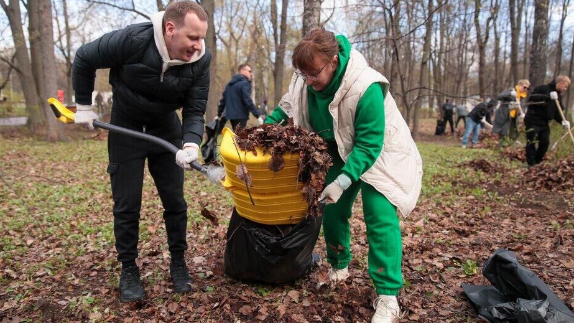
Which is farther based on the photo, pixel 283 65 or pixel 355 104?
pixel 283 65

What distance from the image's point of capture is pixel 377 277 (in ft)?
8.07

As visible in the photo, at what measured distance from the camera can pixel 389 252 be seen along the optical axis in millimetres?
2402

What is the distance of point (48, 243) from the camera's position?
3983 millimetres

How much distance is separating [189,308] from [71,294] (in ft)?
3.14

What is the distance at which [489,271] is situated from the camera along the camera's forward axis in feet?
8.61

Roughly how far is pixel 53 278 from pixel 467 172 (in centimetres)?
665

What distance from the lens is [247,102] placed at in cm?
730

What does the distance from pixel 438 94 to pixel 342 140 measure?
5.93 metres

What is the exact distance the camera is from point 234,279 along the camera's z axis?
9.71ft

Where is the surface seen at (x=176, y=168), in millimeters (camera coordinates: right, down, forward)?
(-795, 49, 2840)

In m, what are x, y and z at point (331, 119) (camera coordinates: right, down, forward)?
(0.28, -0.26, 2.48)

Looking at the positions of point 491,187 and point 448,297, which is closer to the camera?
point 448,297

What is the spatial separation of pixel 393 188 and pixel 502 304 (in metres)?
0.92

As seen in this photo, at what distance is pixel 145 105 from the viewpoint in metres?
2.56

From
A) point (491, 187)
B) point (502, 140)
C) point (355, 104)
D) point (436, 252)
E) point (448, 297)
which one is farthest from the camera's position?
point (502, 140)

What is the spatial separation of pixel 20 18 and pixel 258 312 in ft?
50.6

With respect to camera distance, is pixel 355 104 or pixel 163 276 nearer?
pixel 355 104

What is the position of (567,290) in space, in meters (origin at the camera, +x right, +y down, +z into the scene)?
(1.93, 0.89, 2.75)

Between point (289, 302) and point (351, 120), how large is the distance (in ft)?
4.24

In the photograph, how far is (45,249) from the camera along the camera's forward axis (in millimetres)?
3833

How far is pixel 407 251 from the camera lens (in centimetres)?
361

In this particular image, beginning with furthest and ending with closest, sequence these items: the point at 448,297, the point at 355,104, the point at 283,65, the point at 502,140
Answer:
the point at 283,65
the point at 502,140
the point at 448,297
the point at 355,104
